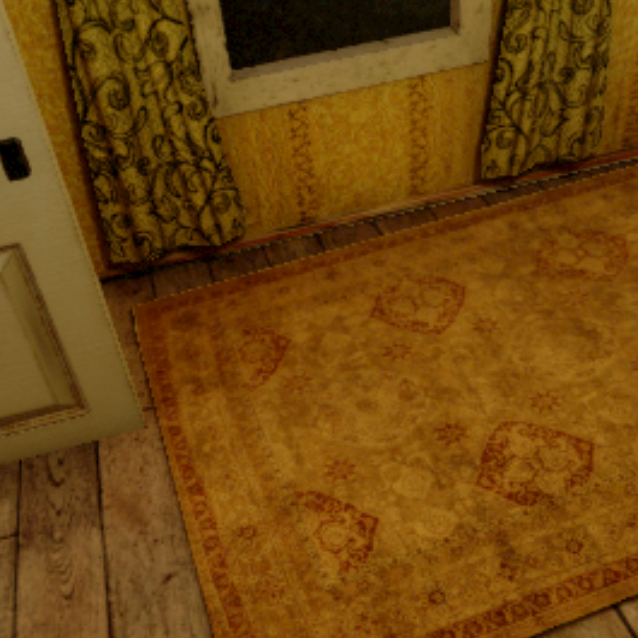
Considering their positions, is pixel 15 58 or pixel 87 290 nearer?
pixel 15 58

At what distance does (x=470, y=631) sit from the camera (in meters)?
1.83

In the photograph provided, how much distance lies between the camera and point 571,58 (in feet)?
9.42

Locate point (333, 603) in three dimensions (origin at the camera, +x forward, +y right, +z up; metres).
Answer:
(1.91, 0.03, -0.70)

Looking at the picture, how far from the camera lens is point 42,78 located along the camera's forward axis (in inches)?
98.3

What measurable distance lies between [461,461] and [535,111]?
1.48 metres

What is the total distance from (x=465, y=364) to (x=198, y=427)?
88 cm

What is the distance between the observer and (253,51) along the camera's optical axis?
2.73 meters

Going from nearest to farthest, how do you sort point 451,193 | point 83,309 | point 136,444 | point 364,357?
point 83,309 → point 136,444 → point 364,357 → point 451,193

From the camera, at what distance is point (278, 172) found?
2950mm

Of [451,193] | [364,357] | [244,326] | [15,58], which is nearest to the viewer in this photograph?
[15,58]

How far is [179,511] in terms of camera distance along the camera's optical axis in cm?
217

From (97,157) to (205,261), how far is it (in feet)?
2.15

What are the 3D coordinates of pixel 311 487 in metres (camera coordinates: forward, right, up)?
(2.18, -0.02, -0.47)

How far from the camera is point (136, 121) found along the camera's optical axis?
101 inches

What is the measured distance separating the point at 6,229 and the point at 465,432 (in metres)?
1.38

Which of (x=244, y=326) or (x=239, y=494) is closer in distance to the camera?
(x=239, y=494)

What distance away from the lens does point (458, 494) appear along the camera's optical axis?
83.5 inches

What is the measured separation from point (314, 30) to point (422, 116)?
0.54 metres

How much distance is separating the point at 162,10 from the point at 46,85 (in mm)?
475

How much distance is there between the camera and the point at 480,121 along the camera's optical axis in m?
3.06

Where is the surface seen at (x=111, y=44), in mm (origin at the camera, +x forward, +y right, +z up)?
(2397, -653, 863)

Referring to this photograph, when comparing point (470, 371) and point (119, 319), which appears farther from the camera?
point (119, 319)
